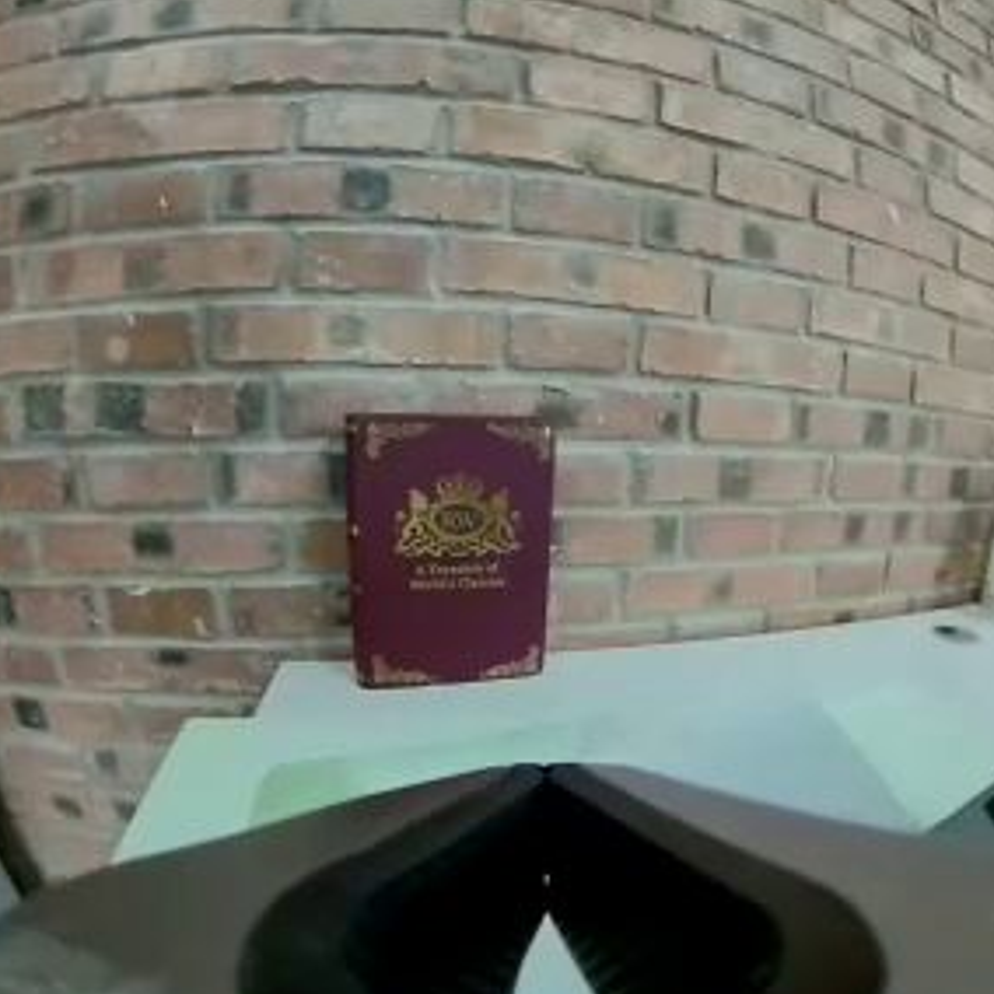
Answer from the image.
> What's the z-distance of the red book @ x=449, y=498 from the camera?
~15.6 inches
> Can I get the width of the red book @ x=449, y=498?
~6.0 inches
